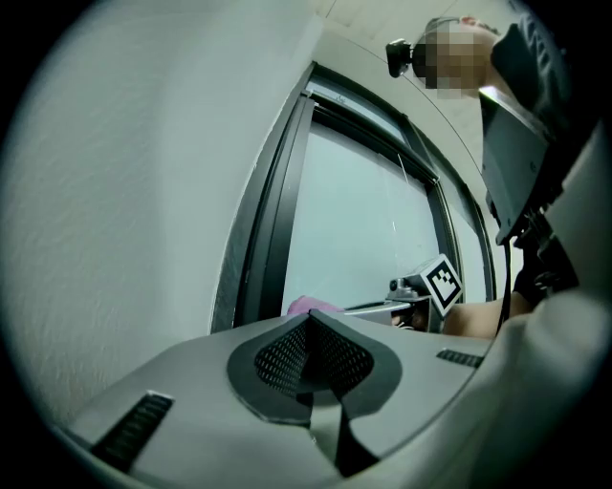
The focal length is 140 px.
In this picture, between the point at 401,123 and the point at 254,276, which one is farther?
the point at 401,123

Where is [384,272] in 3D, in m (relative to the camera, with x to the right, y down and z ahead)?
(0.239, 0.087, 0.409)

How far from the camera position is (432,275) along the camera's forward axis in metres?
0.157

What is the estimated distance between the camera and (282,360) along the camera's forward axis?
0.242 ft

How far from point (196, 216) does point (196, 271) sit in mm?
83

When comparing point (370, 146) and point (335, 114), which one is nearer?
point (335, 114)

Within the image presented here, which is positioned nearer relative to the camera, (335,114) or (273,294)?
(273,294)

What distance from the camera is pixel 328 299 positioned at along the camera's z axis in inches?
12.82

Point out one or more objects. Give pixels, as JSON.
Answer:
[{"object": "cloth", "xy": [309, 304]}]

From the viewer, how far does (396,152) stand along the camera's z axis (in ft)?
1.802

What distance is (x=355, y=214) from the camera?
423mm

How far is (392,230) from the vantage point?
1.542 feet

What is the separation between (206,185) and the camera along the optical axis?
20.0 centimetres

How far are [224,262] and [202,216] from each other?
3.08 inches

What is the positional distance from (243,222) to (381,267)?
393 millimetres

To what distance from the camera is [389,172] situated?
57.3 cm

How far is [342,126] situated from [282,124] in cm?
32.7

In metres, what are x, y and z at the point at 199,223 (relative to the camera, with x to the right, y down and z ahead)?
(-0.160, -0.032, 0.184)
